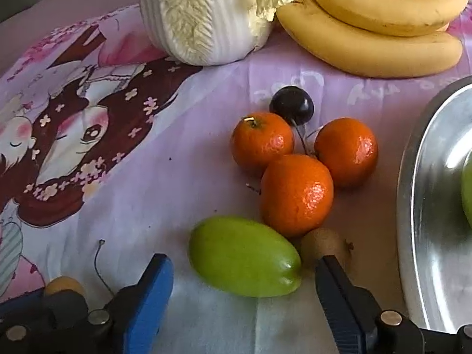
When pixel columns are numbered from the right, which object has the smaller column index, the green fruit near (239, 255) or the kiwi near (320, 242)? The kiwi
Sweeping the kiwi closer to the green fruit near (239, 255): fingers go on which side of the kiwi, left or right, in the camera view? Right
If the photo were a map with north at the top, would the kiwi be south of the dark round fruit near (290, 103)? Yes
